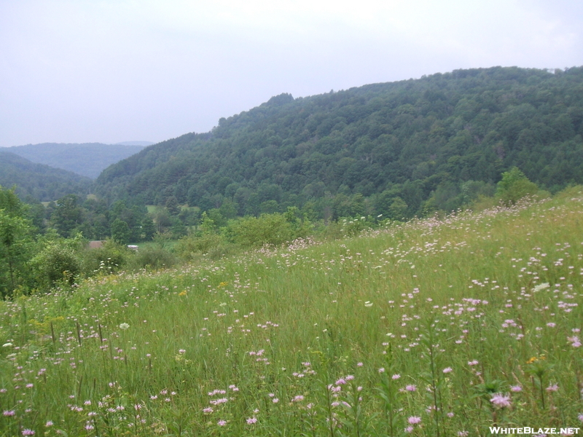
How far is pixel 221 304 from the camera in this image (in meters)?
3.93

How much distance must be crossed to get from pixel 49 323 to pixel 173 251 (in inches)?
952

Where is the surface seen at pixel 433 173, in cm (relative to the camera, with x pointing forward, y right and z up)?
(5906, 2196, 691)

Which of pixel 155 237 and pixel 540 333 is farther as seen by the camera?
pixel 155 237

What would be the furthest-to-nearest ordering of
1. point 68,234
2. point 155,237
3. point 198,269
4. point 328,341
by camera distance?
point 68,234
point 155,237
point 198,269
point 328,341

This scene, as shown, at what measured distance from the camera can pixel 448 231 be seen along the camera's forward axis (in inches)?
246

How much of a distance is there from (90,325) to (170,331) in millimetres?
1139

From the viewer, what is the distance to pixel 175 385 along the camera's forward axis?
256 cm

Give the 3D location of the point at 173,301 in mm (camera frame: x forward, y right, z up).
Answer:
(4859, -1492, -1058)

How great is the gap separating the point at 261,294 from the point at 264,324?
106 cm

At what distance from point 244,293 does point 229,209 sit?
60891 millimetres

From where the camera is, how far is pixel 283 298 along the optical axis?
14.1ft

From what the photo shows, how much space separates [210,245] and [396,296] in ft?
80.3

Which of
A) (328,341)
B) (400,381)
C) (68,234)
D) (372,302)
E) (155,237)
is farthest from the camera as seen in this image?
(68,234)

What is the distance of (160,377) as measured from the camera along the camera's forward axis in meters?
2.67

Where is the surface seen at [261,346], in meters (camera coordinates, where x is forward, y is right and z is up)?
(2.99, -0.24, -1.00)

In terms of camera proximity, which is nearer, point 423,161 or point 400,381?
point 400,381

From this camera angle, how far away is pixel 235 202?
241ft

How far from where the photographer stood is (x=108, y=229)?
2244 inches

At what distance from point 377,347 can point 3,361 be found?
2778 mm

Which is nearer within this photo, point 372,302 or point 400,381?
point 400,381

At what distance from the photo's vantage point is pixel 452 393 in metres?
1.88

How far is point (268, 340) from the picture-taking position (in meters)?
2.95
